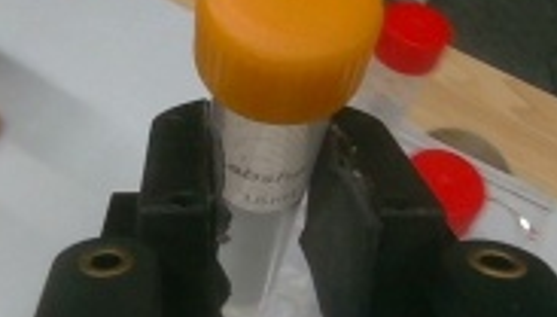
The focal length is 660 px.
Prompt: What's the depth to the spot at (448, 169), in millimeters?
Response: ~160 mm

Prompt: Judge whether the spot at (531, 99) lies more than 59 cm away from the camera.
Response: no

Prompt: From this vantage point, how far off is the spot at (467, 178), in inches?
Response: ~6.3 in

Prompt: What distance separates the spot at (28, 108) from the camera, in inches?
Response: ~12.0 in

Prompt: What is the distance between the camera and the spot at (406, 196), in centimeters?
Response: ~7.9 cm

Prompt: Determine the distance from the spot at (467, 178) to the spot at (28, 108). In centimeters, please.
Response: ~22.0 cm

